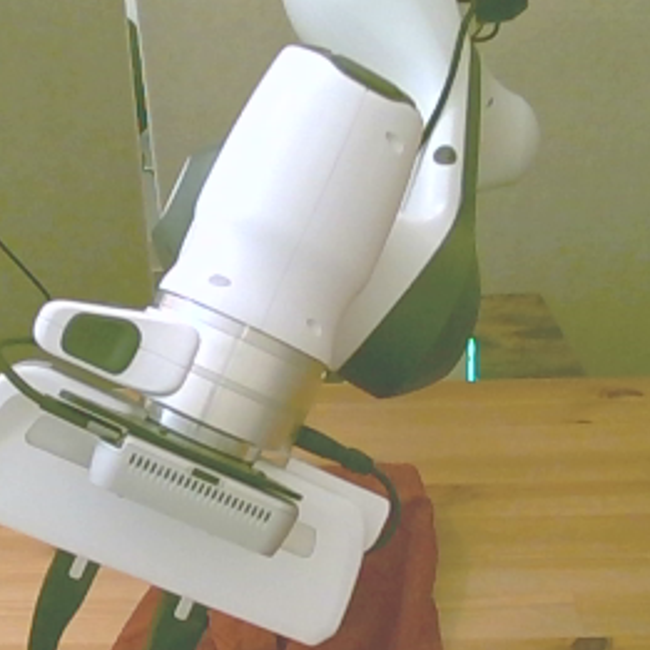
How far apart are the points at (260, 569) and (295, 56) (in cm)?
23.4
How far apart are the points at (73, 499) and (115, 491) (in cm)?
1.9
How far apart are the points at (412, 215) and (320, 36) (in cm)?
14.8
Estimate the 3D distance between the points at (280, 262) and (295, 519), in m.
0.122
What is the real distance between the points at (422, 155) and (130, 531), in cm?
29.8
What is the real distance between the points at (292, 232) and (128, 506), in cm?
14.4
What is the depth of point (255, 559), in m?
0.463
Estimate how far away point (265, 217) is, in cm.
41.7
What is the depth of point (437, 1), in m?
0.595
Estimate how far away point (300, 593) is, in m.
0.469
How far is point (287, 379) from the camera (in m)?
0.434
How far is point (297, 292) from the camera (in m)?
0.427
